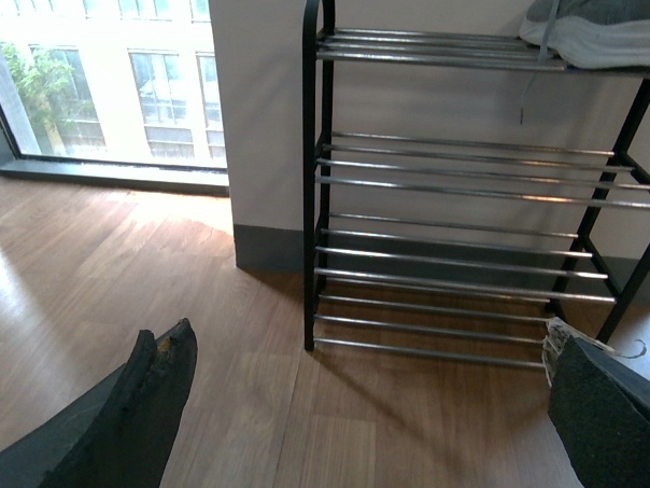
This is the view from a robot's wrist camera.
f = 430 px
depth of the spot at (504, 434)
[inches] Leave out the unit.
25.8
Compare the depth of the spot at (23, 153) and the spot at (140, 312). Which is farther?
spot at (23, 153)
What distance is the spot at (23, 273) from the camera at, in inches? Leave out the unit.
37.6
how far past the spot at (446, 440) is the spot at (29, 296), depth-wise
[inches] Leave out the unit.
9.4
Work out how far the spot at (65, 455) is from the camera's viewpoint. [inches] Leave out the unit.
2.4
what's the real distance the spot at (23, 153) to the spot at (446, 440)
[inches] Leave out the unit.
61.5
